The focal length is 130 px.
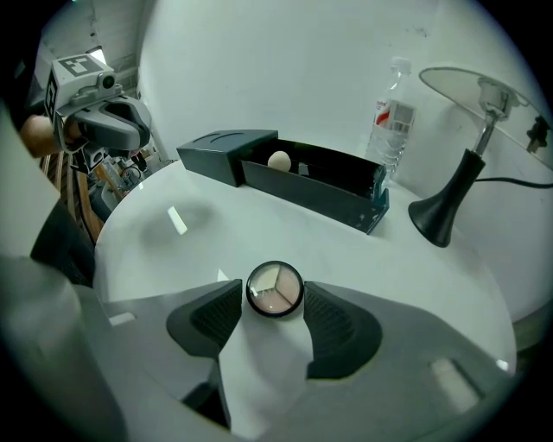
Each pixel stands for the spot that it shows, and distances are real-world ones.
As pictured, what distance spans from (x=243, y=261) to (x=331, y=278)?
95 millimetres

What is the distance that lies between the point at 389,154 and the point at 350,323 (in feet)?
0.844

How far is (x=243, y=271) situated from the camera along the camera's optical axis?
0.430 feet

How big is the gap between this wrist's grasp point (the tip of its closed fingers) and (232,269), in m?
0.047

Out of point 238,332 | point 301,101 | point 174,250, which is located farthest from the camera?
point 301,101

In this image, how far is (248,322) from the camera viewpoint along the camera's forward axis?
97 millimetres

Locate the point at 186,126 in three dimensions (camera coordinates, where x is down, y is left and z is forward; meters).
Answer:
(-0.703, 0.669, 0.750)

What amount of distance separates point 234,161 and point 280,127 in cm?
23.8

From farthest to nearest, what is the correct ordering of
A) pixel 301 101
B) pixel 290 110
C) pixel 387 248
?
pixel 290 110 → pixel 301 101 → pixel 387 248

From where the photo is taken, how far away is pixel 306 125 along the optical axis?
292mm

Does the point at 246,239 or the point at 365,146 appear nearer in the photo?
the point at 246,239

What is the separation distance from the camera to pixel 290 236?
157 mm

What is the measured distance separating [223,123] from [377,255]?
0.691 meters

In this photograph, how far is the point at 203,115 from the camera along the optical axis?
53.7 centimetres

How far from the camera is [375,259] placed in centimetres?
12.5

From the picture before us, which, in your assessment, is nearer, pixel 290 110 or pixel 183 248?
pixel 183 248

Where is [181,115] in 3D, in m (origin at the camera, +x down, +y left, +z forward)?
(-0.777, 0.692, 0.693)

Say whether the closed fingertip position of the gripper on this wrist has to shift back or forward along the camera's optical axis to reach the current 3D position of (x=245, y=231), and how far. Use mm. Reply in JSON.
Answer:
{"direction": "forward", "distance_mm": 61}

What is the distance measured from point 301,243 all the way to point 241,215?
96mm

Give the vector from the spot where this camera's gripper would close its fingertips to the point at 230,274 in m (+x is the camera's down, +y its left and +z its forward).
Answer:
(0.006, 0.040, 0.023)

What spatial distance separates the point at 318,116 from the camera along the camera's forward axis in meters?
0.258

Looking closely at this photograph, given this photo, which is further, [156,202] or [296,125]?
[296,125]

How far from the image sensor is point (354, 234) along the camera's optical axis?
15.0 cm

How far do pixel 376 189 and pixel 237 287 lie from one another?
235 mm

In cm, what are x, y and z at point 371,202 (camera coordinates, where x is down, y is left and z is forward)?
(-1.8, -10.4, 12.1)

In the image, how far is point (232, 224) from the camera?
177mm

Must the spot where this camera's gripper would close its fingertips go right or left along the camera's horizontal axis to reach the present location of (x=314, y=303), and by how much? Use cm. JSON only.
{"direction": "right", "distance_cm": 3.5}
